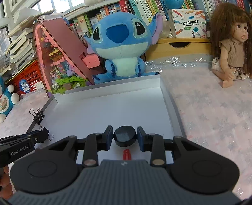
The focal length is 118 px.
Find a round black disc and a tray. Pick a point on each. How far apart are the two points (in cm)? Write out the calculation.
Round black disc: at (125, 137), depth ≈ 14.2 cm
Tray: at (110, 110), depth ≈ 23.9 cm
Difference across the image ≈ 3.9 cm
Depth difference = 23.9 - 14.2 = 9.7 cm
Distance = sqrt(difference across the image^2 + depth difference^2) = sqrt(3.9^2 + 9.7^2) = 10.5 cm
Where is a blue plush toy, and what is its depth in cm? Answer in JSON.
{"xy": [121, 46], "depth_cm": 22.9}
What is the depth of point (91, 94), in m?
0.285
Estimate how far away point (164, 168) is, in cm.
4.9
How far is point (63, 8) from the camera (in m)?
0.473
